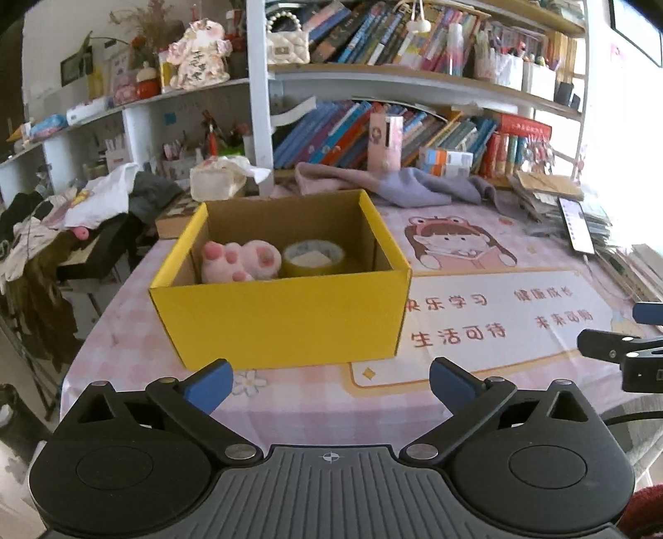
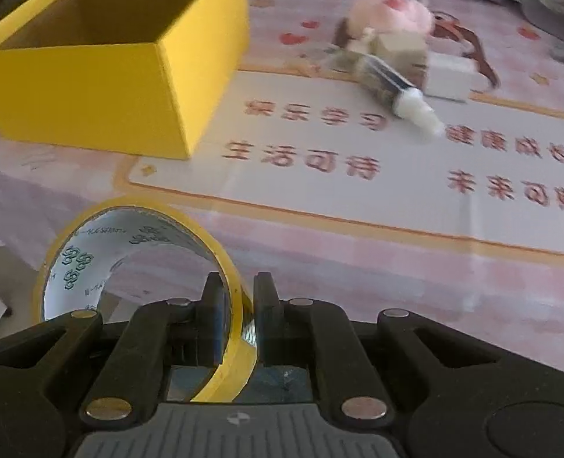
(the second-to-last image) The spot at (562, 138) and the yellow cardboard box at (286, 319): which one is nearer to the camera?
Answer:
the yellow cardboard box at (286, 319)
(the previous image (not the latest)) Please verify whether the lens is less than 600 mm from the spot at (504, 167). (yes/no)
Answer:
no
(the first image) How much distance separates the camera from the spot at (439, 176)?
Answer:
approximately 695 mm
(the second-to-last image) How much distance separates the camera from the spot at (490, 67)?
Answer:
approximately 559 mm
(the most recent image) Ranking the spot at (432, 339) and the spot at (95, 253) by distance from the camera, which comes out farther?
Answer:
the spot at (95, 253)
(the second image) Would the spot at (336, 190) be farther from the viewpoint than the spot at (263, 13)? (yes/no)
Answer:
no
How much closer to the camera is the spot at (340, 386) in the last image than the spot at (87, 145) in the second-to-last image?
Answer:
764 mm
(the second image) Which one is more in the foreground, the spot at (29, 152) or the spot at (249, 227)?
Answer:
the spot at (249, 227)
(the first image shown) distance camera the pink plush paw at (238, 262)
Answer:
approximately 369 mm
